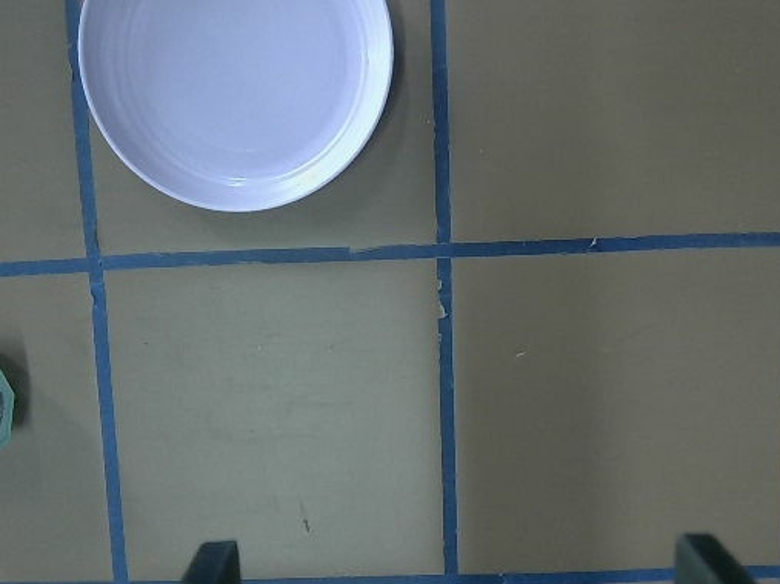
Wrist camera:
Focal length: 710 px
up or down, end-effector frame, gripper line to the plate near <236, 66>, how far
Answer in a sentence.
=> To line the gripper up with the plate near <236, 66> in its own frame, it must move 6.8 inches up.
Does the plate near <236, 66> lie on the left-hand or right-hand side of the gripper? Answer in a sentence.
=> To center on the plate near <236, 66>, the arm must translate left.
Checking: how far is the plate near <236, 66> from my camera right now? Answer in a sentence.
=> Along the camera's viewing axis, the plate near <236, 66> is 18.6 inches out.
